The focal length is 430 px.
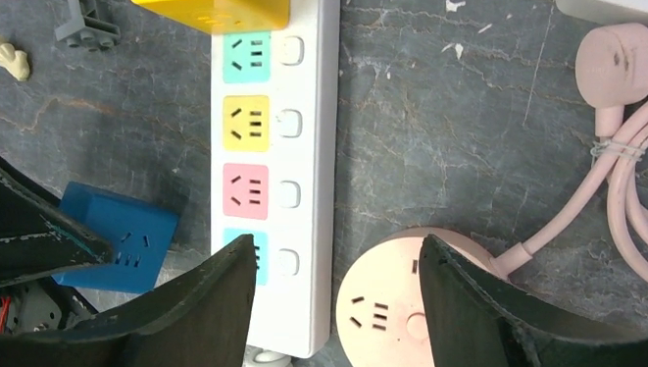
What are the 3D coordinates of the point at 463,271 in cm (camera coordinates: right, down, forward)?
(3.5, 2.2, 10.4)

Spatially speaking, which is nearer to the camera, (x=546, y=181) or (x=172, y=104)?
(x=546, y=181)

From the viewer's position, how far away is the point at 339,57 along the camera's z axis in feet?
0.88

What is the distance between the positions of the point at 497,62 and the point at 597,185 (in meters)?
0.08

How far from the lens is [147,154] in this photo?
0.34 metres

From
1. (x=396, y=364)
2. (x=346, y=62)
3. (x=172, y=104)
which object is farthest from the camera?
(x=172, y=104)

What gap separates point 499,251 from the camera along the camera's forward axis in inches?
9.25

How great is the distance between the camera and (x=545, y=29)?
0.22 metres

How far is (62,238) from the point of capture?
0.25 metres

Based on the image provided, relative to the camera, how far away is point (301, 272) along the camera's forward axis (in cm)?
25.5

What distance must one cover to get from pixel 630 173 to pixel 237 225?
217mm

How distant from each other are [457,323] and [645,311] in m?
0.18

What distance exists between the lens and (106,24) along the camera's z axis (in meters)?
0.34

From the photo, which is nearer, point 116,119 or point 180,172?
point 180,172

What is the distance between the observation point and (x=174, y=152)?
331 millimetres

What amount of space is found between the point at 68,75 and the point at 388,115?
0.29 m

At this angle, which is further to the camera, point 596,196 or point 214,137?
point 214,137

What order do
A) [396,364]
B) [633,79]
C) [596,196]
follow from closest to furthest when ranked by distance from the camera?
[633,79] < [596,196] < [396,364]

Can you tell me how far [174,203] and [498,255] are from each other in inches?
9.43

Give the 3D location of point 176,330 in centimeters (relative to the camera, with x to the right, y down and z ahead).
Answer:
(-2.7, 2.7, 7.7)

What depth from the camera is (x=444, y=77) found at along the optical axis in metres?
0.24

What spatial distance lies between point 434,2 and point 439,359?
0.20 metres

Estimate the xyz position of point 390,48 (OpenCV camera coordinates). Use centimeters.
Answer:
(4.0, -8.0, 25.3)
